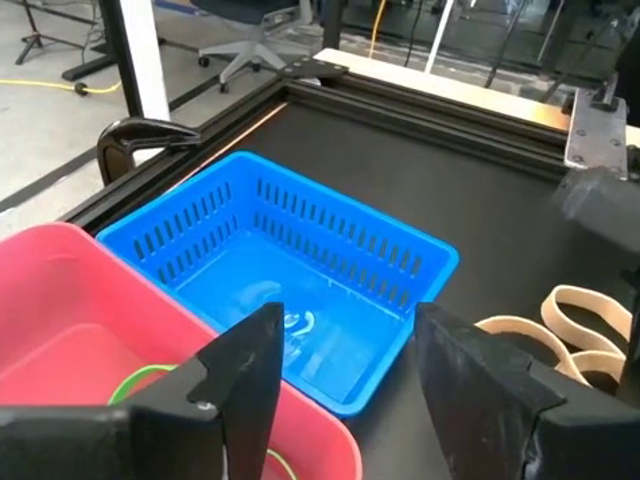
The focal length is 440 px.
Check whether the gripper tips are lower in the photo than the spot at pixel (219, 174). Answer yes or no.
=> Yes.
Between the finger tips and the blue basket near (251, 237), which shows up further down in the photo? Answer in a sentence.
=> The finger tips are further down in the photo.
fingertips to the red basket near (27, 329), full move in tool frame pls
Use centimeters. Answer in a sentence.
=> It's 15.5 centimeters to the left, 5.9 centimeters down and 9.5 centimeters forward in the gripper's frame.
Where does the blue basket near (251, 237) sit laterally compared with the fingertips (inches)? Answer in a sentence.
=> To line the gripper up with the blue basket near (251, 237), it needs to move 2.0 inches to the left.
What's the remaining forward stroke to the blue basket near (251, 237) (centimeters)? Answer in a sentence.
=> To be level with the blue basket near (251, 237), the gripper must still advance 18.5 centimeters.
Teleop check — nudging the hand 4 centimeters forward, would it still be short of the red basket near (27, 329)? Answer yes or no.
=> Yes.
